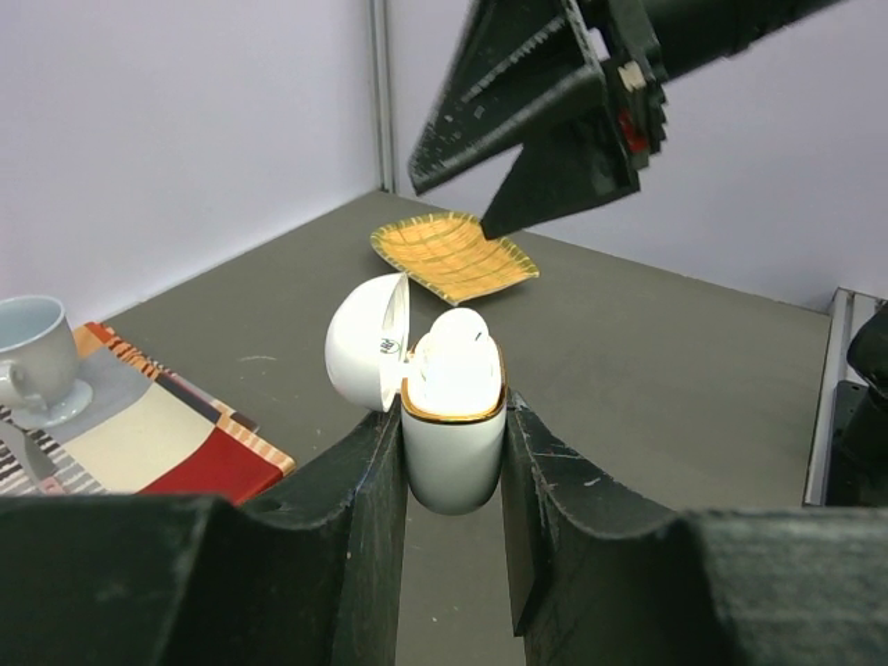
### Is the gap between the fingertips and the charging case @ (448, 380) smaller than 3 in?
yes

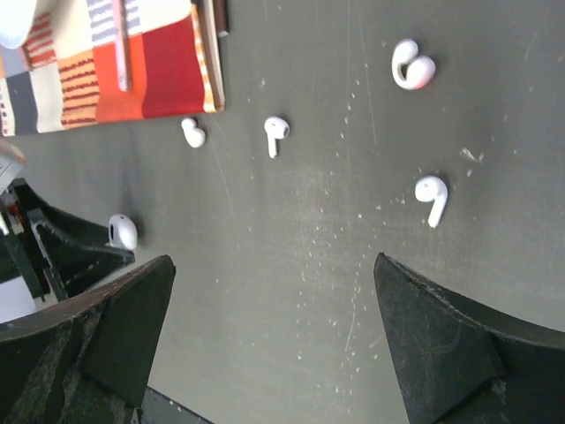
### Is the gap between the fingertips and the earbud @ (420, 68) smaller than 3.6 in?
no

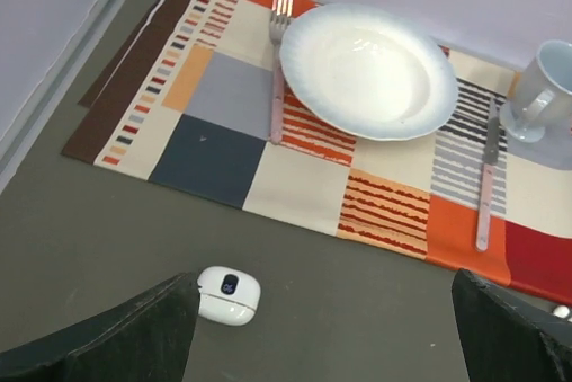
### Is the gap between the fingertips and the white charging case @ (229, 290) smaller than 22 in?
yes

